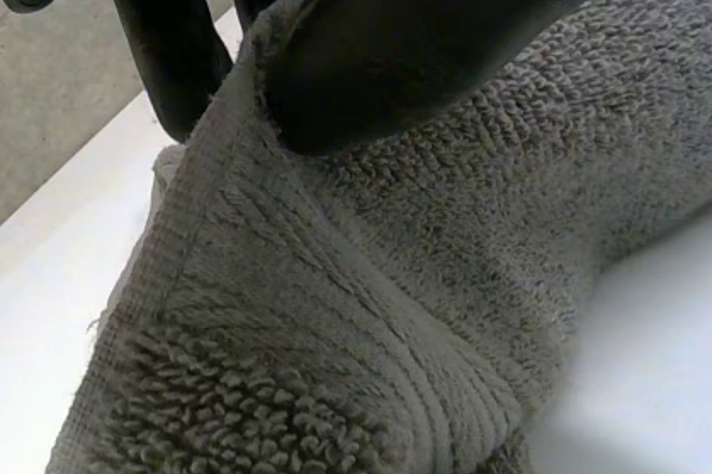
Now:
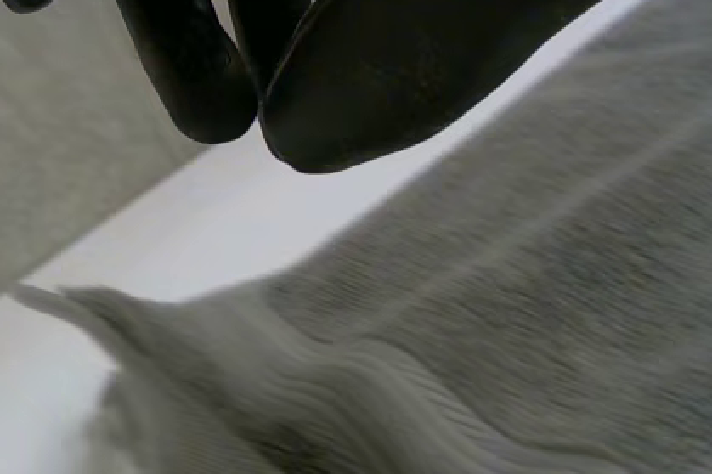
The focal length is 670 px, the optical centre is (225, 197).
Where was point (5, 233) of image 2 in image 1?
[53, 117]
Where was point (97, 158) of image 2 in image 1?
[122, 40]
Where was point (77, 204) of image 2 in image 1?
[110, 84]
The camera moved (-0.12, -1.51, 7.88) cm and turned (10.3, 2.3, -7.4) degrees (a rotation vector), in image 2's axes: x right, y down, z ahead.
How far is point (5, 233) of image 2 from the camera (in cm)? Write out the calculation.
Same point in image 1: (53, 117)
Lens distortion: small
With the camera's turn undone = (53, 117) rotated by (-10.3, -2.3, 7.4) degrees = (30, 214)
Parallax in x = 30 - 5 = 25 px
Pixels from centre = 30 - 225 = -195 px
Depth = (focal length * move right - pixels from centre * move ahead) / parallax = (670 * (-0.12) - (-195) * 7.88) / 25 = (-80.4 - (-1536.6)) / 25 = 1456.2 / 25 = 58.2 cm
